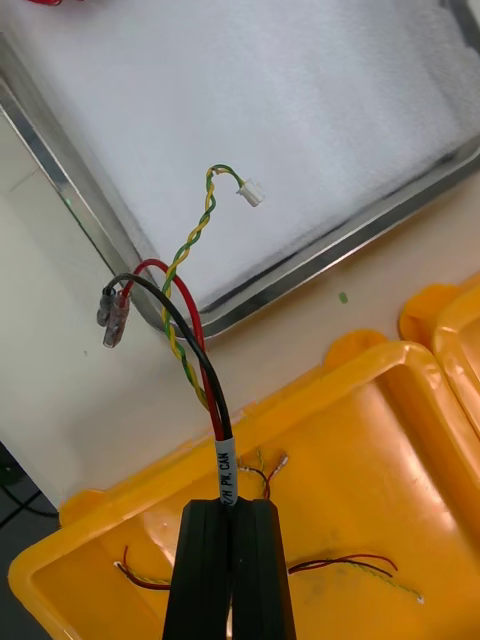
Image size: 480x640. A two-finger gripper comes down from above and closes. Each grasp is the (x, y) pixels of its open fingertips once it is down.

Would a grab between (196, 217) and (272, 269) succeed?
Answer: No

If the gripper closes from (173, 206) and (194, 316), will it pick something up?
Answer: Yes

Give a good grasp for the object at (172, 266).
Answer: [[140, 240], [222, 270]]

